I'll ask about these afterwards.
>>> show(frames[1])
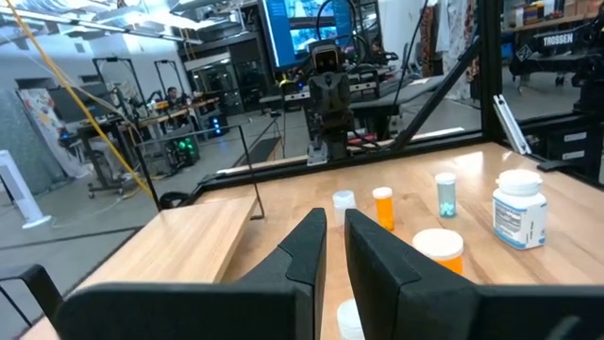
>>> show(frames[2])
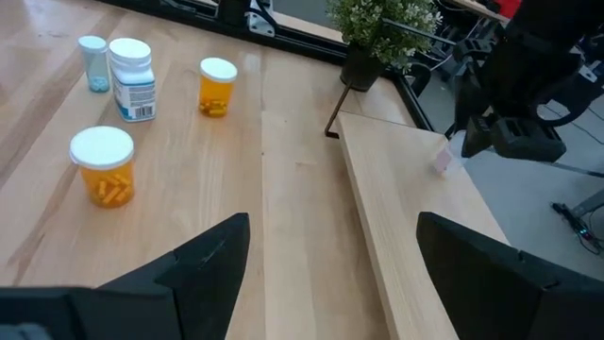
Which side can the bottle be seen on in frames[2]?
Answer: left
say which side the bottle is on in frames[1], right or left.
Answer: right
